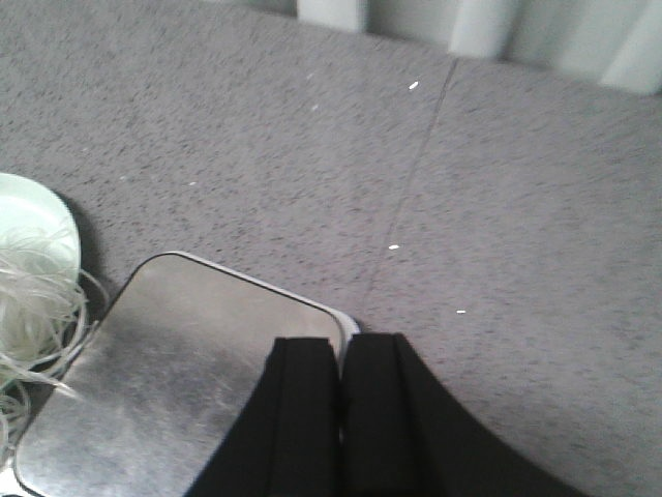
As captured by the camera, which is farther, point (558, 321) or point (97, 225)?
point (97, 225)

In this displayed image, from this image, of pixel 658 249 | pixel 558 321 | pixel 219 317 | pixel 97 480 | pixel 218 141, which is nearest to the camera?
pixel 97 480

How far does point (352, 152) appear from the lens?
402 millimetres

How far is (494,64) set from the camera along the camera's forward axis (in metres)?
0.45

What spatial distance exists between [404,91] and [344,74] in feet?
0.18

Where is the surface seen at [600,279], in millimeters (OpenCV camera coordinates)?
(181, 28, 341)

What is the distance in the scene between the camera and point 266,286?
30.0 centimetres

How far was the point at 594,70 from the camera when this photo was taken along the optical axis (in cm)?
44.0

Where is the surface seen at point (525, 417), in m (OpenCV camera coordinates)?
(0.114, 0.104, 0.296)

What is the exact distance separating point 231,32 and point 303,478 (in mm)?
473

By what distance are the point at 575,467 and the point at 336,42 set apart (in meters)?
0.38

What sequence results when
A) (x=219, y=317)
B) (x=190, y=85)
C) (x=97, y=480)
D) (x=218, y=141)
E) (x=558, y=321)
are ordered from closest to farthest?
(x=97, y=480)
(x=219, y=317)
(x=558, y=321)
(x=218, y=141)
(x=190, y=85)

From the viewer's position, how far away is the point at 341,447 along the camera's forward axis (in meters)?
0.08

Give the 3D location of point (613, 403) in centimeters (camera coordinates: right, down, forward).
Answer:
(16.7, 9.7, 29.9)

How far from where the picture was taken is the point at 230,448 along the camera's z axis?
73 millimetres

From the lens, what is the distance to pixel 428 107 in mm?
425

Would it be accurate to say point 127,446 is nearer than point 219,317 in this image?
Yes

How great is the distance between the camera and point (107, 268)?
352mm

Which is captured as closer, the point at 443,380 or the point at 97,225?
the point at 443,380

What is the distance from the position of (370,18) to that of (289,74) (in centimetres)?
9.7

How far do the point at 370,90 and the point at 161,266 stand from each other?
0.772ft

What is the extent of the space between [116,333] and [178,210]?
0.375 ft

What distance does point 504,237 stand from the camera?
35.9 cm
